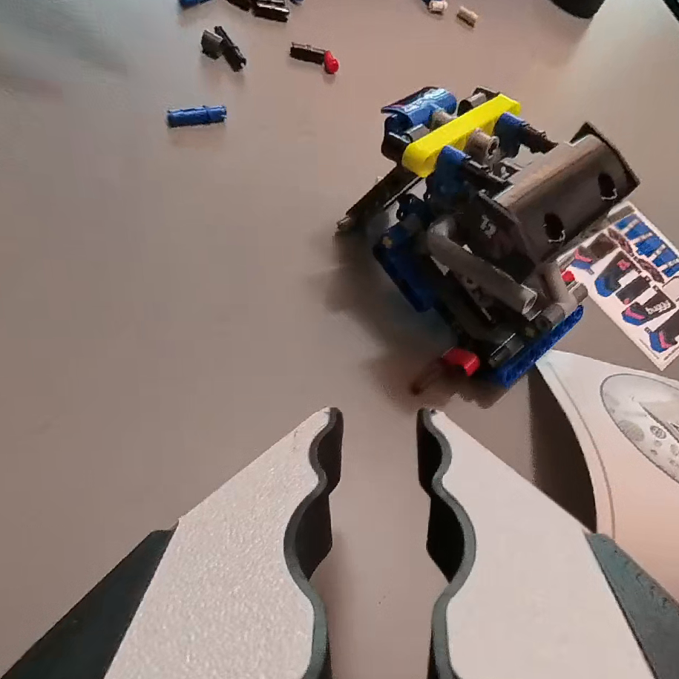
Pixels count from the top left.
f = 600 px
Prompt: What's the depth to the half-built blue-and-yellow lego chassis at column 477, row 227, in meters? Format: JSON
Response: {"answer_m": 0.188}

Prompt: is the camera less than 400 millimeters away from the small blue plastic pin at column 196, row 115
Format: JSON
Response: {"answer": true}

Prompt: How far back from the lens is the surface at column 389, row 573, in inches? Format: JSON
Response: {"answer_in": 6.9}

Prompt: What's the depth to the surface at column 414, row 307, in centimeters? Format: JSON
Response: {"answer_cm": 23.5}

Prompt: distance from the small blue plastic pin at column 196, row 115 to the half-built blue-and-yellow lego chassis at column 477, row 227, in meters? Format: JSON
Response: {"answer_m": 0.136}

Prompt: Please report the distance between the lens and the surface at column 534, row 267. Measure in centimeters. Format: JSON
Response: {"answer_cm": 18.0}

